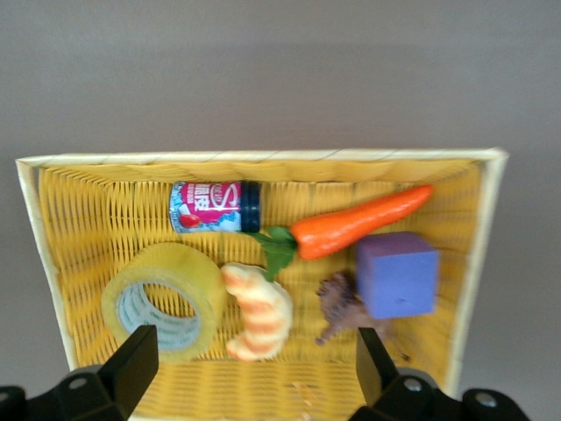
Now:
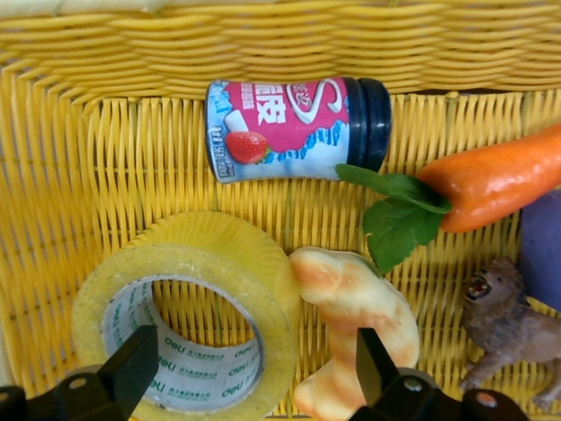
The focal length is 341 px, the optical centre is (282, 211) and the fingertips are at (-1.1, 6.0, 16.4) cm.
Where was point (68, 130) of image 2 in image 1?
[96, 198]
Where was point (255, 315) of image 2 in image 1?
[194, 302]
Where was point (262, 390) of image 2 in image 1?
[200, 340]
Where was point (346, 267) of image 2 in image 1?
[250, 276]
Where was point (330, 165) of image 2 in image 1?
[232, 229]
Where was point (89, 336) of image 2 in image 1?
[110, 310]
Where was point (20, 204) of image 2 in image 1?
[72, 240]
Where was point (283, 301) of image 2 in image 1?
[209, 295]
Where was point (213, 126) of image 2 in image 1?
[173, 211]
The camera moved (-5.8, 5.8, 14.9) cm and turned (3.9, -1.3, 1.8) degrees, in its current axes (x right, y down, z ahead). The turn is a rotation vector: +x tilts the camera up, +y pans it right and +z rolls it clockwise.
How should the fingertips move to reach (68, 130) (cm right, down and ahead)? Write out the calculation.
Same point in image 1: (96, 198)
Lens distortion: small
With the camera's turn undone = (96, 198) rotated by (-3.9, 1.3, -1.8) degrees = (106, 227)
Shift in y = 227 - 130 = 97 px
Pixels from centre = 227 - 211 = 16 px
Depth = (focal length * move down - pixels from centre * move ahead) / shift = (341 * 5.8 - 16 * 14.9) / 97 = (1977.8 - 238.4) / 97 = 1739.4 / 97 = 17.9 cm
Right of the camera ~ -11.4 cm
Down from the camera ~ -4.3 cm
Offset = (right, down, depth) - fingertips = (-11.4, -4.3, 17.9) - (-1.1, 6.0, 16.4) = (-10.3, -10.3, 1.5) cm
Between the fingers? no
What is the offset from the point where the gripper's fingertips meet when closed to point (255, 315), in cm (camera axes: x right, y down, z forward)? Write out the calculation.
Same point in image 1: (194, 302)
Lens distortion: small
With the camera's turn undone = (194, 302) rotated by (-3.9, 1.3, -1.8) degrees = (204, 329)
Shift in x = 204 - 255 = -51 px
Pixels from centre = 204 - 282 = -78 px
Depth = (focal length * move right - pixels from centre * move ahead) / shift = (341 * (-5.8) - (-78) * 14.9) / (-51) = (-1977.8 - (-1162.2)) / (-51) = -815.6 / (-51) = 16.0 cm
Right of the camera = (x - centre x) * depth / focal length = (255 - 282) * 16.0 / 341 = -1.3 cm
Down from the camera = (y - centre y) * depth / focal length = (315 - 211) * 16.0 / 341 = 4.9 cm
Offset = (right, down, depth) - fingertips = (-1.3, 4.9, 16.0) - (-1.1, 6.0, 16.4) = (-0.2, -1.1, -0.4) cm
Between the fingers? maybe
